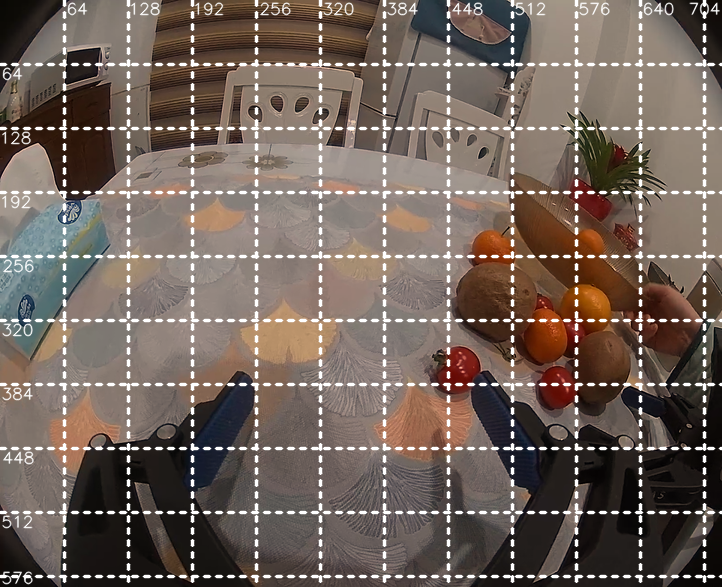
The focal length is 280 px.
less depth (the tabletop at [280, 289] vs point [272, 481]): point [272, 481]
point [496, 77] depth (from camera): 83.2 centimeters
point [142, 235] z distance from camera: 18.7 centimeters
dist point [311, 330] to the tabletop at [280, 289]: 3.9 centimeters
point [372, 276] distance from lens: 20.9 centimeters
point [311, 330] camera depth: 16.4 centimeters
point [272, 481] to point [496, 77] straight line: 142.8 centimeters
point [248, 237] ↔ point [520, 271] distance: 21.3 centimeters
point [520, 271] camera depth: 17.9 centimeters
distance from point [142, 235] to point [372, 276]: 20.8 centimeters
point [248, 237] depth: 21.3 centimeters
